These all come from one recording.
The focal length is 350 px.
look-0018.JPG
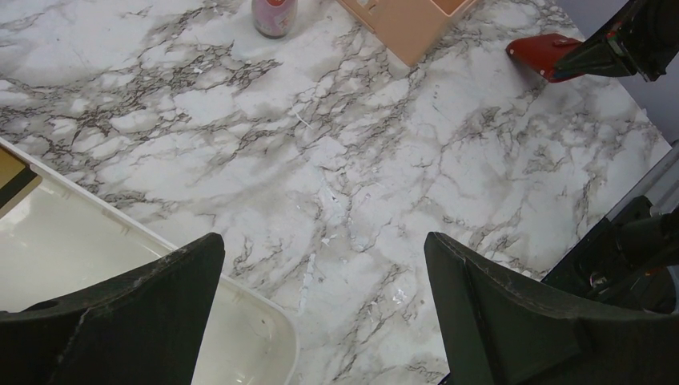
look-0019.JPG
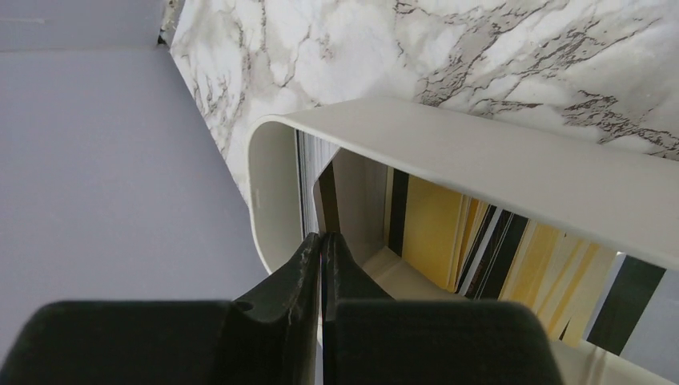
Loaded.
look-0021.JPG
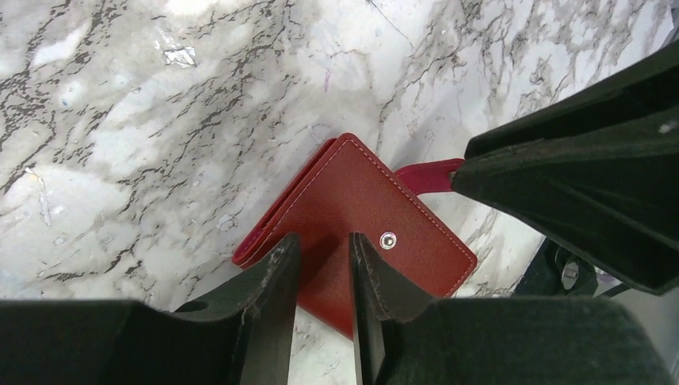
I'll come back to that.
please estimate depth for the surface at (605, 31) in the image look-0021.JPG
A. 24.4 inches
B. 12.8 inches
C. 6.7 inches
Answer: B
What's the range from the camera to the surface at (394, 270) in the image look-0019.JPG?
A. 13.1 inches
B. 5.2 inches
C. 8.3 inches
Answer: C
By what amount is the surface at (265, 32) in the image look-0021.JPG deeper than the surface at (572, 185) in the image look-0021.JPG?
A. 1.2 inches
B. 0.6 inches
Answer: A
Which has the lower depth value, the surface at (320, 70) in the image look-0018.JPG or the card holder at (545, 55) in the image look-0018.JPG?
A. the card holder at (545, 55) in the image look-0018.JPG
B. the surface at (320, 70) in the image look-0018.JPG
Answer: B
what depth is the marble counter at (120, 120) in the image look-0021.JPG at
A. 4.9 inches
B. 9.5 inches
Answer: A
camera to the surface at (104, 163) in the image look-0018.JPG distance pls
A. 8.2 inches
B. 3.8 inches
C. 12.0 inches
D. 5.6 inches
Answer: C
